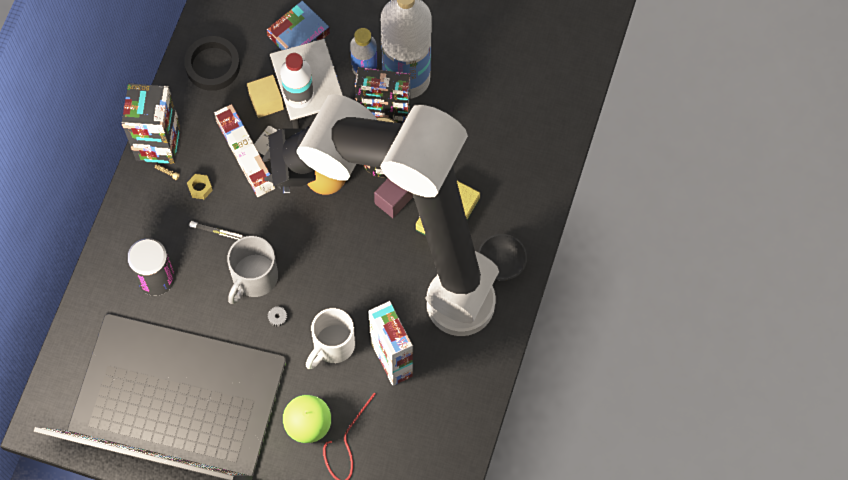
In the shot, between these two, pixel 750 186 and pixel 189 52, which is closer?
pixel 189 52

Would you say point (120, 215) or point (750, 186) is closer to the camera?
point (120, 215)

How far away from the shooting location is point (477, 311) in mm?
2935

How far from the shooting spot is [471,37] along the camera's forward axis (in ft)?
10.632

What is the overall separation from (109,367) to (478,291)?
655 mm

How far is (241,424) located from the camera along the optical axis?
2965 mm

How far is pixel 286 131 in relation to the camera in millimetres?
2792

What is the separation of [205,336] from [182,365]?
0.223ft

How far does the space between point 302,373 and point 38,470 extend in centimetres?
100.2

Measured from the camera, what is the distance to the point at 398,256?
308.7 cm

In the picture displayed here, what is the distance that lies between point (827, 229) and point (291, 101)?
1471 millimetres

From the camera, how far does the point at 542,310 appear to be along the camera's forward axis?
3882 millimetres

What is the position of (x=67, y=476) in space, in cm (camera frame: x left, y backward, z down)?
(77.1, -374.4, 51.2)

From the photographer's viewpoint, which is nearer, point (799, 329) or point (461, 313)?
point (461, 313)

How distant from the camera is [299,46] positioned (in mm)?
3138

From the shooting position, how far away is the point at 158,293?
3.045 m

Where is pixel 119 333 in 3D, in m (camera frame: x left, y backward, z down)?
(0.532, -3.022, 0.163)

